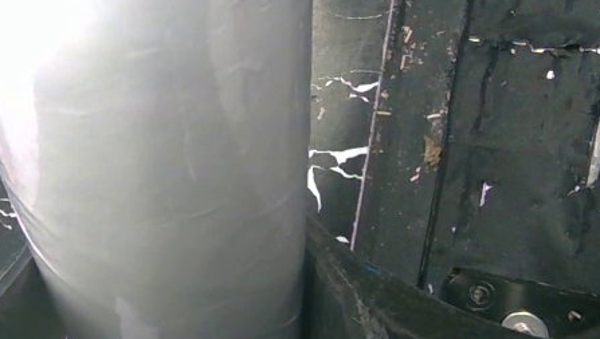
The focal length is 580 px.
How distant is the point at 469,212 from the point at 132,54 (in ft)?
0.865

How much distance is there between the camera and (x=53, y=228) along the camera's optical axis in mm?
84

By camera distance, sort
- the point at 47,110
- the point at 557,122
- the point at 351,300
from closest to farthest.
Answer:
1. the point at 47,110
2. the point at 351,300
3. the point at 557,122

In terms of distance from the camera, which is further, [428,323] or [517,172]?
[517,172]

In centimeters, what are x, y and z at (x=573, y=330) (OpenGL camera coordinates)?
(12.2, -7.3, -29.4)

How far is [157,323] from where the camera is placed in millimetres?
93

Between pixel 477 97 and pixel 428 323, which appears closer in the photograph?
pixel 428 323

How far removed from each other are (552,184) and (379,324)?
0.244 metres

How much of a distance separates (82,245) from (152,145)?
2.2cm

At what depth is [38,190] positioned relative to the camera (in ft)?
0.262

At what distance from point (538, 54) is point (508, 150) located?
4.8cm

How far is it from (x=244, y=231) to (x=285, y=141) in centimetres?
1.5

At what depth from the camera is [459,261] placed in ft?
1.014

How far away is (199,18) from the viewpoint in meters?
0.068

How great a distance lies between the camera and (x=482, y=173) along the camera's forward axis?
0.307 meters

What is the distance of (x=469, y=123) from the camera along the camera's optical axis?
308 mm

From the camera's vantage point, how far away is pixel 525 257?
30.2 cm

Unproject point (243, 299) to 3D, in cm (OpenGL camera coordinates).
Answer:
(-0.9, -2.1, -9.5)

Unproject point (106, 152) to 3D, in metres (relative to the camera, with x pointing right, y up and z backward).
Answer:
(-0.026, 0.002, -0.074)

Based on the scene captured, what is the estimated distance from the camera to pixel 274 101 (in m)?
0.081

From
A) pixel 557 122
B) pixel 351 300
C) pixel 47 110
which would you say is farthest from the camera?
pixel 557 122

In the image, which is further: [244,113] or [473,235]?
[473,235]

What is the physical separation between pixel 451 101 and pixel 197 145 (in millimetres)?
252
